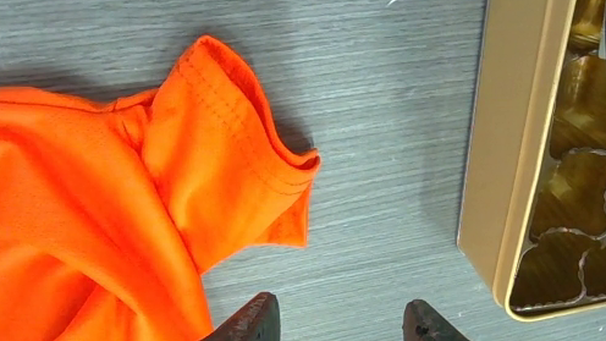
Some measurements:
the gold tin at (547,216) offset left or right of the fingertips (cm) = 10.1 right
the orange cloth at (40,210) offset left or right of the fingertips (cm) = 11.7 left
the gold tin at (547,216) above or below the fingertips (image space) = above
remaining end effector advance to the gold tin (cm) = 9.3
